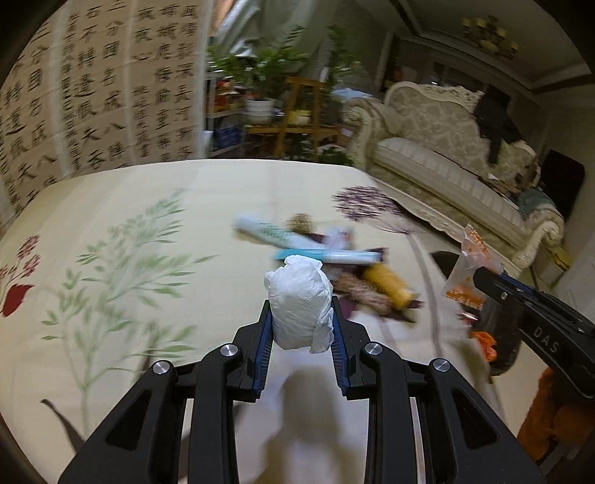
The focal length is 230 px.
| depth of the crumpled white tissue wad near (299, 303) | 10.1 centimeters |
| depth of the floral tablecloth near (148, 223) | 23.1 centimeters |
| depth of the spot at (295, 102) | 107.9 centimeters |
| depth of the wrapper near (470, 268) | 15.3 centimeters |
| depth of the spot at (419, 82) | 352.3 centimeters |
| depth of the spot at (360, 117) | 134.8 centimeters |
